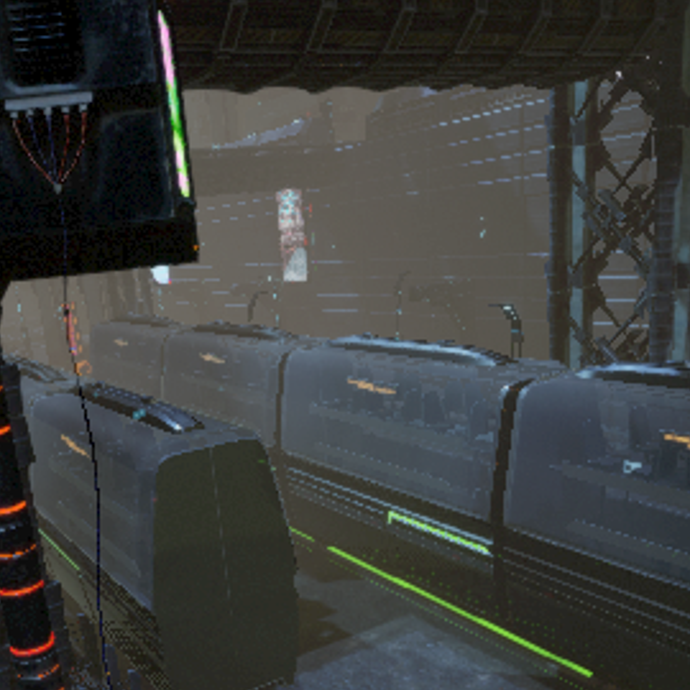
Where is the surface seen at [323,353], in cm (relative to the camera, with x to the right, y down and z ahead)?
(-67, 42, 2276)

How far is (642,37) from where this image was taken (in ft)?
51.5

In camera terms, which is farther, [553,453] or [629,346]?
[629,346]

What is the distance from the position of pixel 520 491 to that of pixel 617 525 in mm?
2598

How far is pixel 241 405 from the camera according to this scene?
97.7ft

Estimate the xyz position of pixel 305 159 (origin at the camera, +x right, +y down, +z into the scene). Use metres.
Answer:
(-2.35, -9.41, 46.54)

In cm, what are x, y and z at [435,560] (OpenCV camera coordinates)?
(195, 479, 1750)

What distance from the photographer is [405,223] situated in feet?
147

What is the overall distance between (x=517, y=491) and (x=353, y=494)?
205 inches

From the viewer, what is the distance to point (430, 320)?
4373cm

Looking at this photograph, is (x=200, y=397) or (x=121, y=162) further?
(x=200, y=397)

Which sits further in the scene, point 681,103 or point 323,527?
point 323,527

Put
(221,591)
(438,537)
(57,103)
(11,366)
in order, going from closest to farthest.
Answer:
(57,103)
(11,366)
(221,591)
(438,537)

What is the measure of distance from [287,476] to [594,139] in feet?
35.8

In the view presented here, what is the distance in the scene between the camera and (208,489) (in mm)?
13210

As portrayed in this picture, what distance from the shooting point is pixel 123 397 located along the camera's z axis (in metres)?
15.9

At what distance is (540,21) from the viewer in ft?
46.2

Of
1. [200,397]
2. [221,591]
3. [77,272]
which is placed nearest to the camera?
[77,272]

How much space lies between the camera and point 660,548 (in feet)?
42.8

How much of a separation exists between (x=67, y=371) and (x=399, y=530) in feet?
140

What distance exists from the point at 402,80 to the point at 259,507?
748 centimetres

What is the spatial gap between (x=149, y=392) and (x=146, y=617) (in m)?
18.1

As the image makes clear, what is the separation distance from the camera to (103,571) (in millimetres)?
14896
